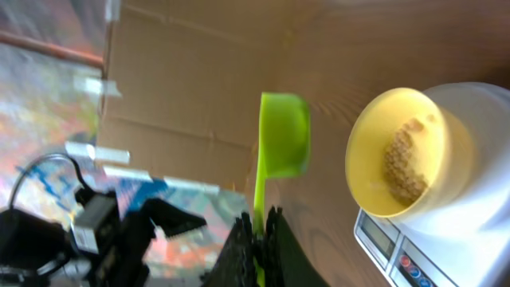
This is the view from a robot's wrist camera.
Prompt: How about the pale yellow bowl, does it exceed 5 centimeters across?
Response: Yes.

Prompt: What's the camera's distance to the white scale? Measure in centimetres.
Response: 22.9 centimeters.

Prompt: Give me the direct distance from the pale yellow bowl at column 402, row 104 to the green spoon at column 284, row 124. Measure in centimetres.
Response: 19.7 centimeters.

